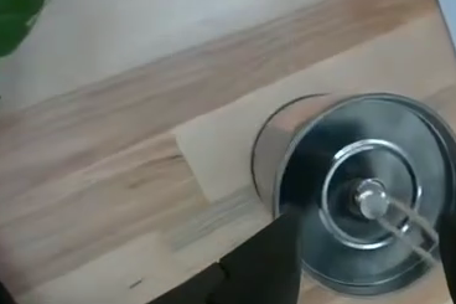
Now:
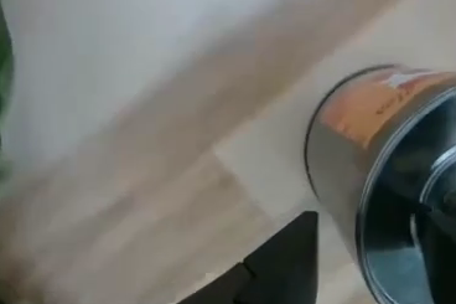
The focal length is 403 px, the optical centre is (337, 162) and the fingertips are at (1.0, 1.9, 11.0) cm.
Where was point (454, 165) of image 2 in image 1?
[353, 156]
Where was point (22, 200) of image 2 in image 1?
out of view
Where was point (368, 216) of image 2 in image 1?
[284, 179]
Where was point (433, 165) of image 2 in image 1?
[338, 153]
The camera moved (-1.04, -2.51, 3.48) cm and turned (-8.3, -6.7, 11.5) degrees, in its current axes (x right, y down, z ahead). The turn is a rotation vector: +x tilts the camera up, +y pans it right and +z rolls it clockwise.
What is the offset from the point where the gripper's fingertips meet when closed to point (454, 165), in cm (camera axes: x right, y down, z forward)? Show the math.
In image 1: (353, 156)
Lens distortion: small
Without the rotation = (353, 156) rotated by (8.3, 6.7, -11.5) degrees = (393, 89)
Shift in y = 89 − 165 = -76 px
Pixels from centre = 89 − 162 = -73 px
Depth = (focal length × move down − pixels from centre × move ahead) / shift = (403 × (-2.51) − (-73) × 3.48) / (-76) = (-1011.53 − (-254.04)) / (-76) = -757.49 / (-76) = 10.0 cm
Right of the camera = (x − centre x) × depth / focal length = (454 − 337) × 10.0 / 403 = 2.9 cm
Down from the camera = (y − centre y) × depth / focal length = (165 − 162) × 10.0 / 403 = 0.1 cm
Offset = (right, down, depth) − fingertips = (2.9, 0.1, 10.0) − (1.0, 1.9, 11.0) = (1.9, -1.8, -1.0) cm
Is that point where the fingertips would close? no
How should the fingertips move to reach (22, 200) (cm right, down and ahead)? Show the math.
In image 1: out of view, so can't triangulate
Depth by eye ≈ 15.2 cm
Right of the camera = (x − centre x) × depth / focal length = (22 − 337) × 15.2 / 403 = -11.9 cm
Down from the camera = (y − centre y) × depth / focal length = (200 − 162) × 15.2 / 403 = 1.4 cm
Offset = (right, down, depth) − fingertips = (-11.9, 1.4, 15.2) − (1.0, 1.9, 11.0) = (-12.9, -0.5, 4.2) cm
Is that point where the fingertips would close? no
